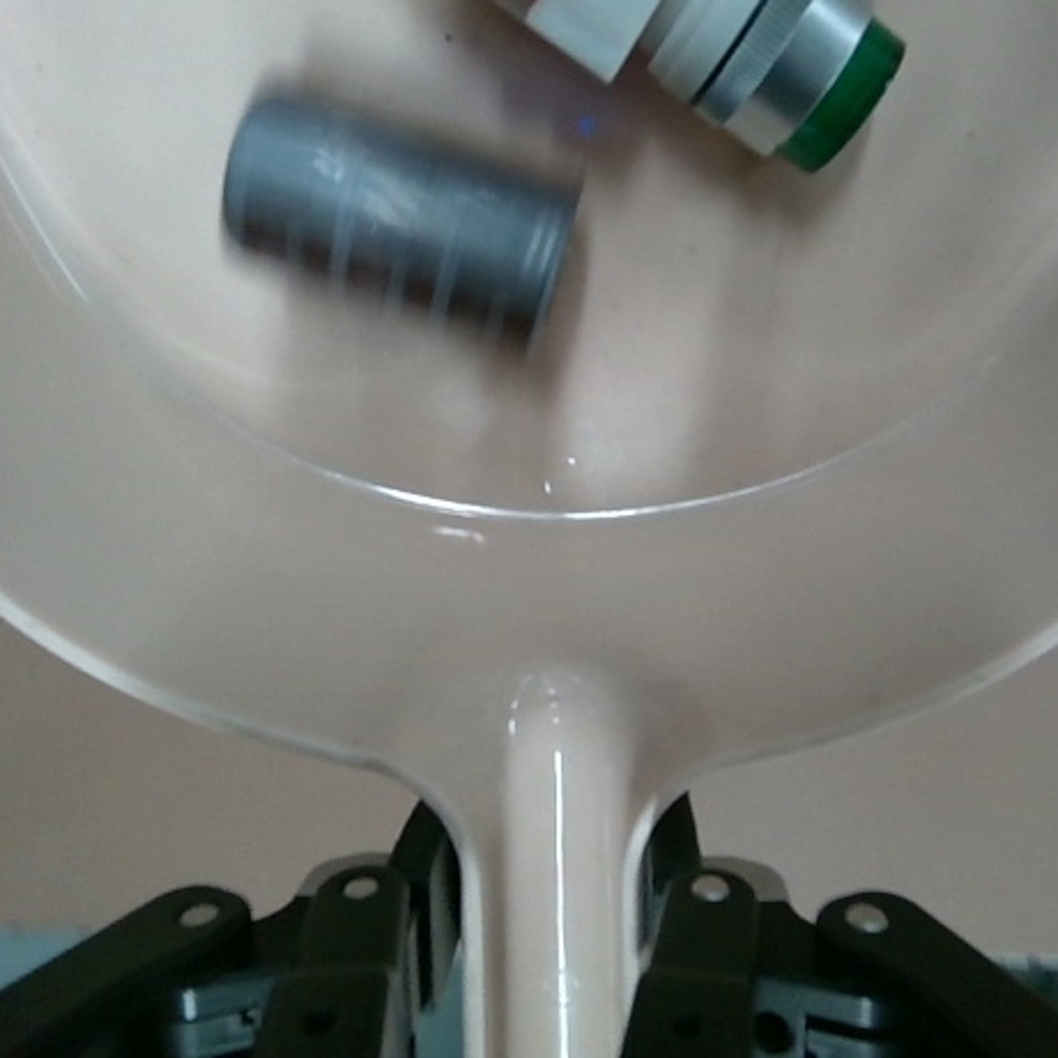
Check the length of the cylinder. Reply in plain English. Roughly 2.3 inches.
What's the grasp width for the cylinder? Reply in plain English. About 1.1 inches.
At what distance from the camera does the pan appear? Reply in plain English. It's 6.5 inches away.
